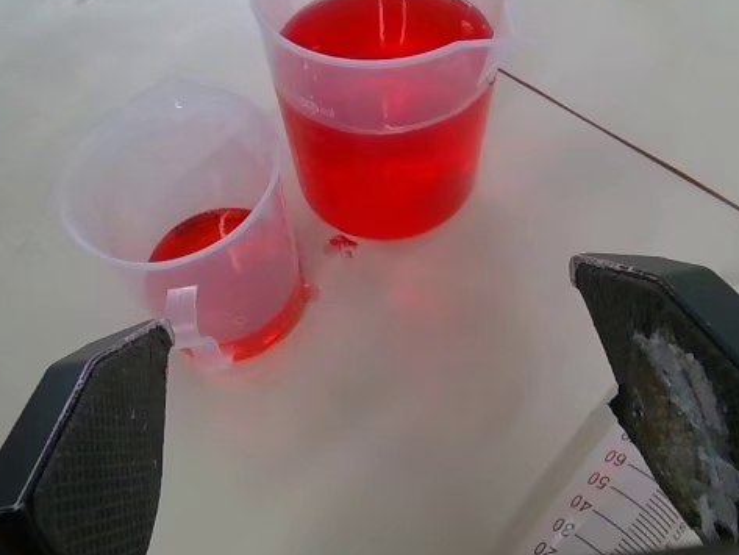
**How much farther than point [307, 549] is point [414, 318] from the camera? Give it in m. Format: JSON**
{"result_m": 0.047}

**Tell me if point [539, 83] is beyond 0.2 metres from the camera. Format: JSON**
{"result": true}

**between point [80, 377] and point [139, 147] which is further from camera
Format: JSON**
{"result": "point [139, 147]"}

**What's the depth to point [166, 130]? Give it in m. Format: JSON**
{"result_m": 0.224}

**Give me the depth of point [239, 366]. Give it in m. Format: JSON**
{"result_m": 0.235}

